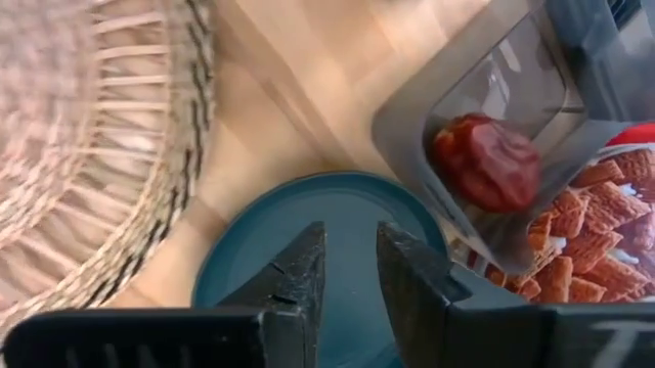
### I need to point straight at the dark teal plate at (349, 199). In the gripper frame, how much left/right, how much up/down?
0.7 cm right, 4.6 cm down

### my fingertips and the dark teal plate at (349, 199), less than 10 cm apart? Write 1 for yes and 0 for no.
0

